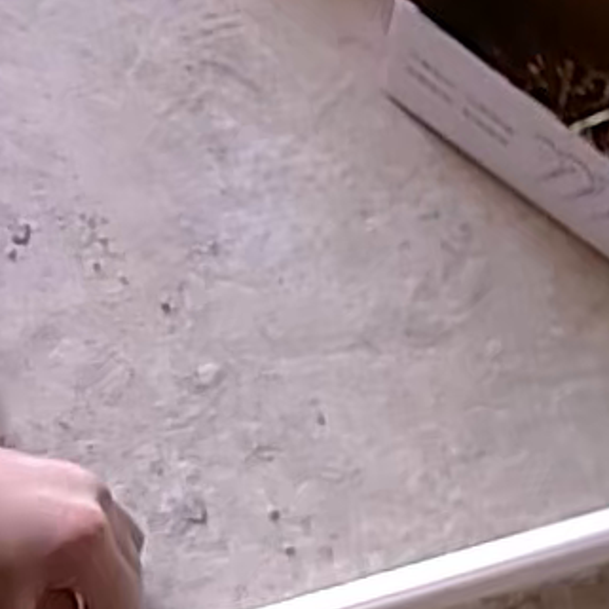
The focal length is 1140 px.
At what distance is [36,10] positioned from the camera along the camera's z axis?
712 millimetres

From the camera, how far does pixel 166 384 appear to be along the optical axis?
62.6cm

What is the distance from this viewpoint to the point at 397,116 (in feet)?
2.255

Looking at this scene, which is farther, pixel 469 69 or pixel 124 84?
pixel 124 84

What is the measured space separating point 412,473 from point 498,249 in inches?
5.52

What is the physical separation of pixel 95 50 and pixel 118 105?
1.55 inches

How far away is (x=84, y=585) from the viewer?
1.595 feet

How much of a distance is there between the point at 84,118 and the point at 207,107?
0.073 meters

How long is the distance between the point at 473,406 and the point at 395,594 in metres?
0.120

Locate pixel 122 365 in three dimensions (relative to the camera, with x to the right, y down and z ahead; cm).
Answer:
(-10.1, 3.4, 62.9)

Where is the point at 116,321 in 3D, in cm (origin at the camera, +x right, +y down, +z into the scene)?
(-10.5, 1.0, 63.8)

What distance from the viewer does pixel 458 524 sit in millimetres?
600

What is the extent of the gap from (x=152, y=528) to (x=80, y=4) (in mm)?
326

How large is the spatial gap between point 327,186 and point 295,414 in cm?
13.7

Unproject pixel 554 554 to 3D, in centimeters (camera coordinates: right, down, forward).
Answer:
(12.7, 12.7, 57.2)

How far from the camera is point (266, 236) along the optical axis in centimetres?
66.0

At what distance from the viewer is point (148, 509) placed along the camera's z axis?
23.61 inches

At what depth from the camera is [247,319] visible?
64.2cm

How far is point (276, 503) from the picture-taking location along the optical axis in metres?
0.605
